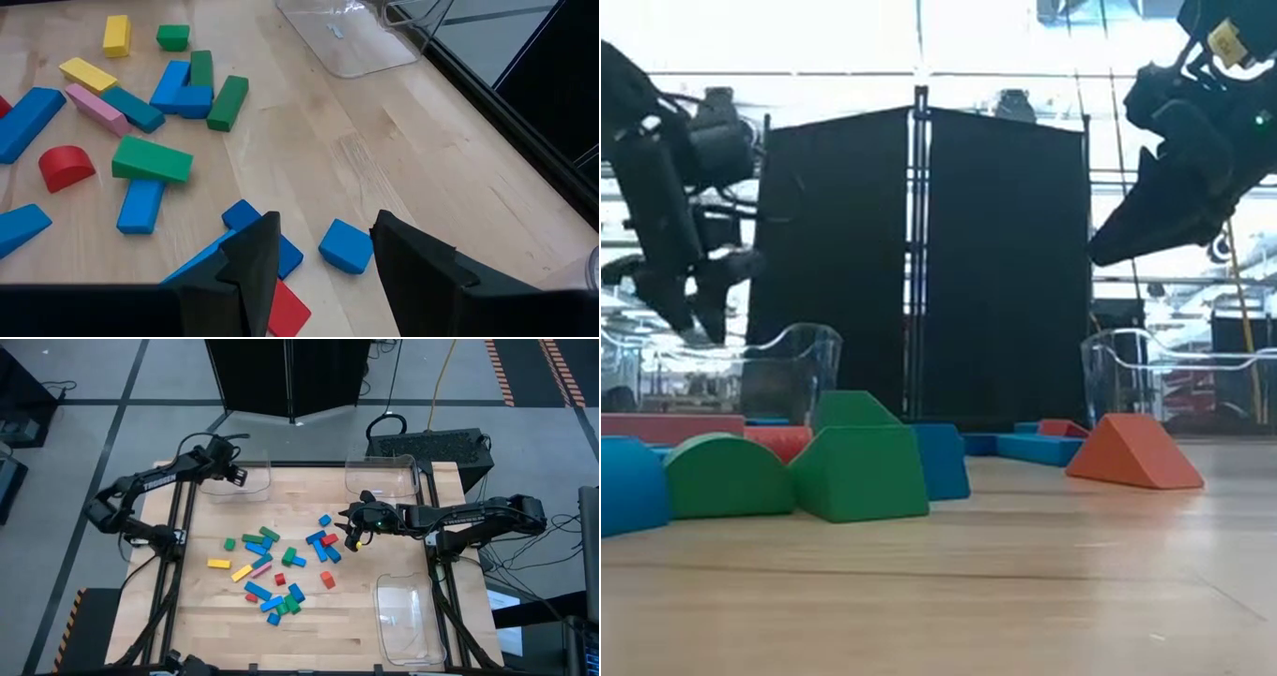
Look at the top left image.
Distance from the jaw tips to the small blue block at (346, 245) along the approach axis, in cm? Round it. 10
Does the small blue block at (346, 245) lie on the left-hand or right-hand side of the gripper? right
